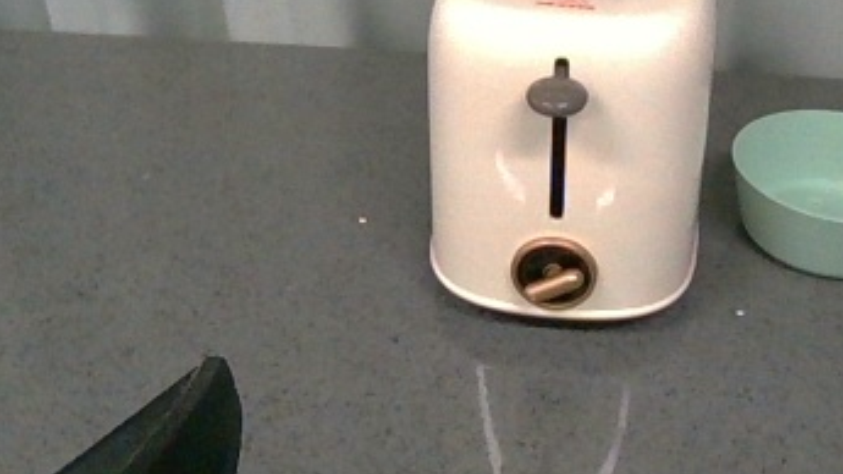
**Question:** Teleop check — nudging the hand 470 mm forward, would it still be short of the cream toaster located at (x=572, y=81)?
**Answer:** Nope

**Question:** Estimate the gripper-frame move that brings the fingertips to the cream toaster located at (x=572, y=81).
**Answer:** Right by 8 mm, down by 85 mm and forward by 279 mm

